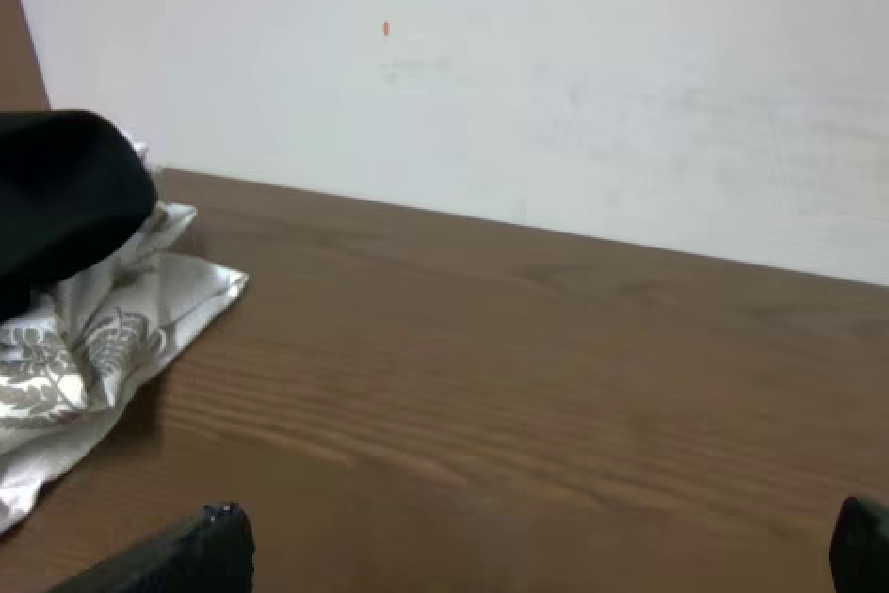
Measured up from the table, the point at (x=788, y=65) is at 18.5 centimeters.
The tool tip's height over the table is 17.0 centimeters.
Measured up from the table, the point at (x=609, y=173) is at 6.8 centimeters.
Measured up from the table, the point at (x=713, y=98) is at 15.0 centimeters.
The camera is 24.8 centimeters above the table.
